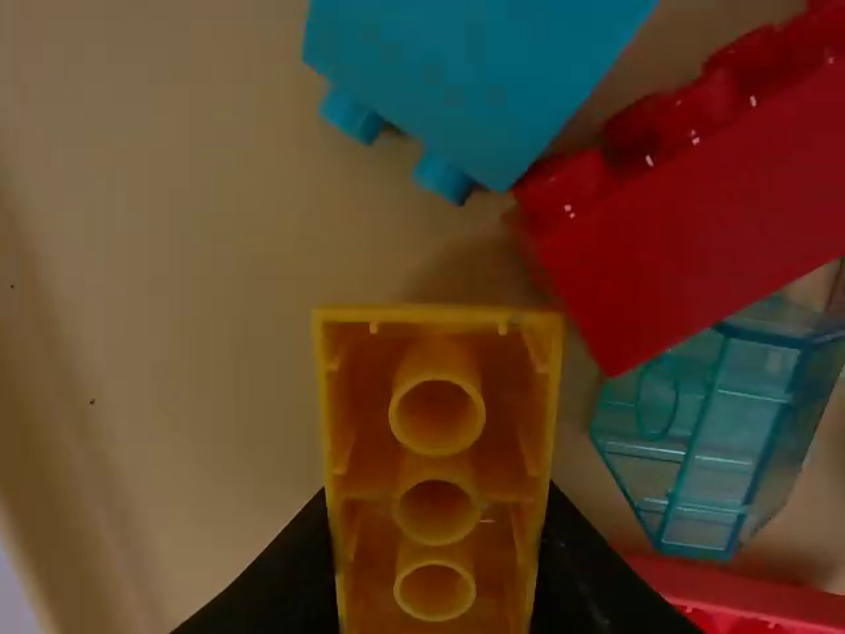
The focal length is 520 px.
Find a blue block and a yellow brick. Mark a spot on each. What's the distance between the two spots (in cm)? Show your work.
Blue block: pixel (462, 65), depth ≈ 6.2 cm
Yellow brick: pixel (436, 462), depth ≈ 7.3 cm
Offset in the image plane ≈ 5.1 cm
Depth offset = 7.3 - 6.2 = 1.1 cm
Distance = sqrt(offset in the image plane^2 + depth offset^2) = sqrt(5.1^2 + 1.1^2) = 5.2 cm
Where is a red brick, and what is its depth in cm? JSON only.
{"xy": [700, 198], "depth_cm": 6.0}
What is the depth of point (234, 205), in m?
0.09
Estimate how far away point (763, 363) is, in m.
0.07
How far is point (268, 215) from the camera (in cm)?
8.9
